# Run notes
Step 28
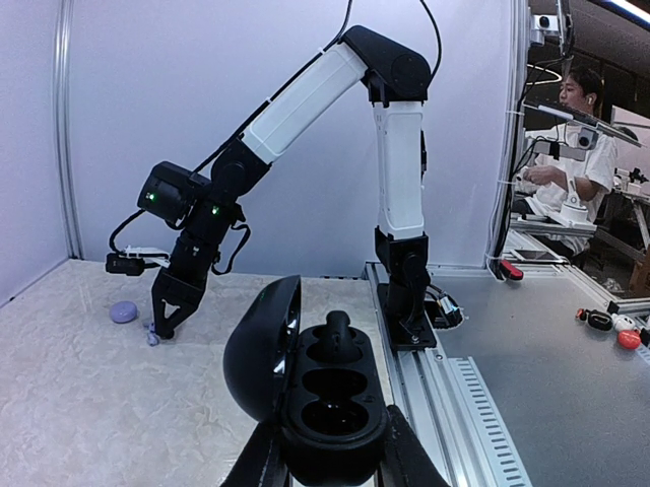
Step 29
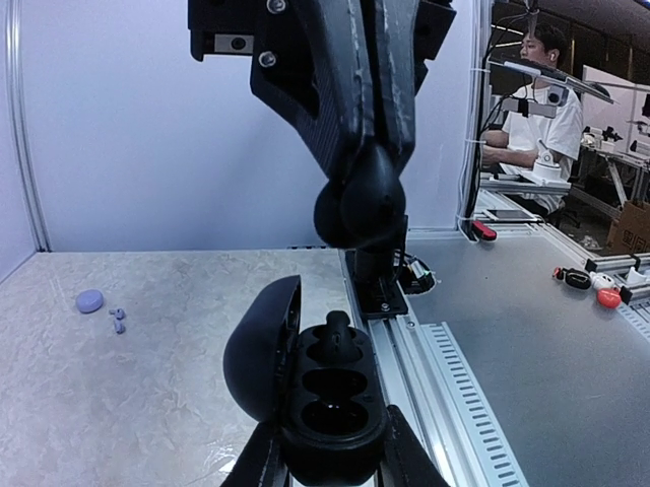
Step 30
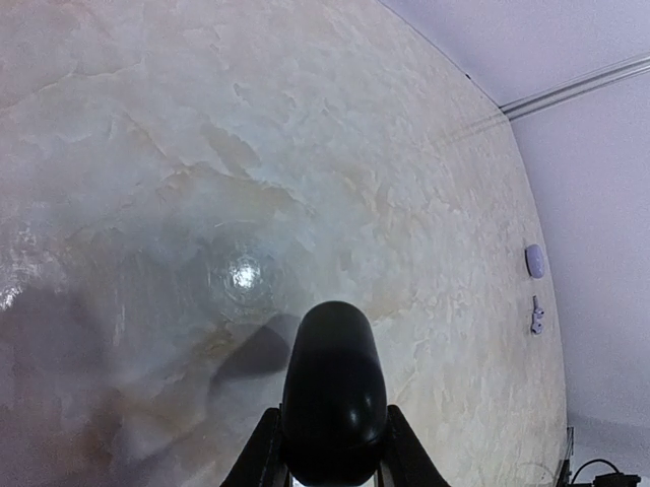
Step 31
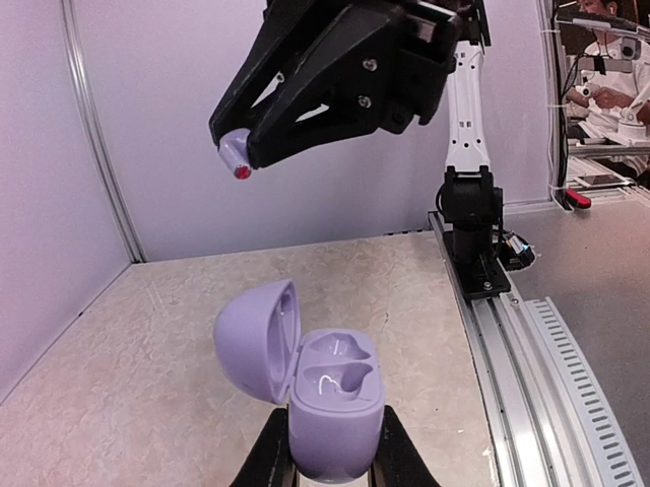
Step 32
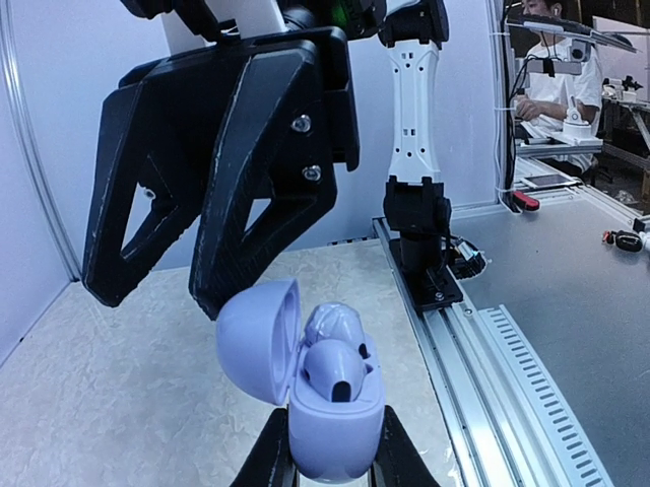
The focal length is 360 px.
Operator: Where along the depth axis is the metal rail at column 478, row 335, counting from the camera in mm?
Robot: ~395 mm.
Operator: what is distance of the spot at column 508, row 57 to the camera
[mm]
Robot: ~569 mm.
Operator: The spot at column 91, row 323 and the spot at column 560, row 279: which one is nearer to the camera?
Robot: The spot at column 560, row 279.
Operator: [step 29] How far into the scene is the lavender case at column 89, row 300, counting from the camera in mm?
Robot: ~479 mm.
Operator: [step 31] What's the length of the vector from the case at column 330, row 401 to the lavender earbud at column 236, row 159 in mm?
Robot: ~86 mm.
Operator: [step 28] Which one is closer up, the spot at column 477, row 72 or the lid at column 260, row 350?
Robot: The lid at column 260, row 350.
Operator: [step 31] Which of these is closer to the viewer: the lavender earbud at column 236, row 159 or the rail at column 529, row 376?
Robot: The lavender earbud.
